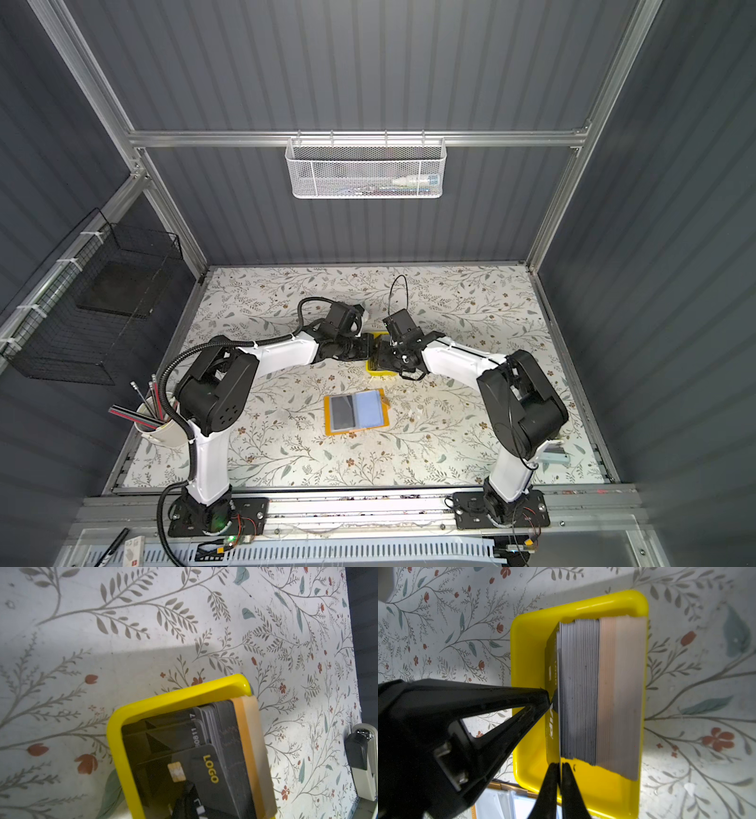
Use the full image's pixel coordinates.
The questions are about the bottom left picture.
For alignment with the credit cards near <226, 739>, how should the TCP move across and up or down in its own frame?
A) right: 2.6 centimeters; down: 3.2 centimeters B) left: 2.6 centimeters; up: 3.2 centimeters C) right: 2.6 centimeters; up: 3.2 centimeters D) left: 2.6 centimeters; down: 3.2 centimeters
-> C
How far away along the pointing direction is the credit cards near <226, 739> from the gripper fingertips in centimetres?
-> 1.8 centimeters.
